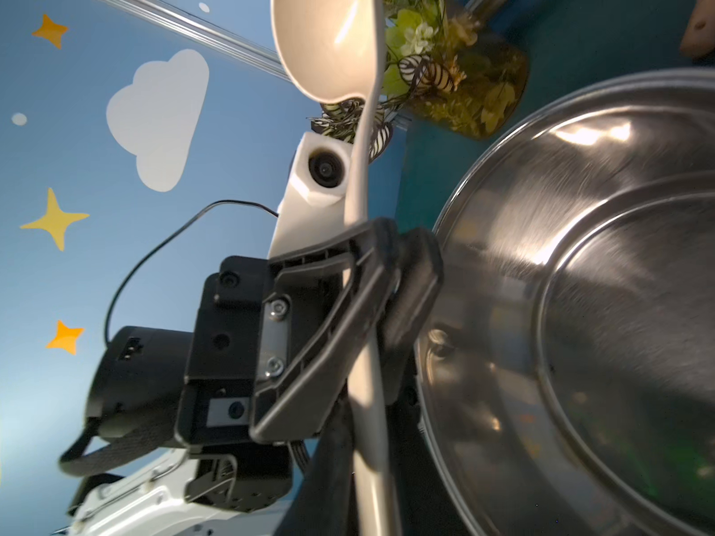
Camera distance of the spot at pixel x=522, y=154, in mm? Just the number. 234
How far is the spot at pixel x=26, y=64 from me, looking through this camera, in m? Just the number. 0.542
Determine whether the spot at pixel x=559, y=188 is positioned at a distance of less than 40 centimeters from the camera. yes
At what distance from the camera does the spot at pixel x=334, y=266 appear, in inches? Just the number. 3.7
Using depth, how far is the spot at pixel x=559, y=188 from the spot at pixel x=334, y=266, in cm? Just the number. 26.0
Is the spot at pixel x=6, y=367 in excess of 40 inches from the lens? no
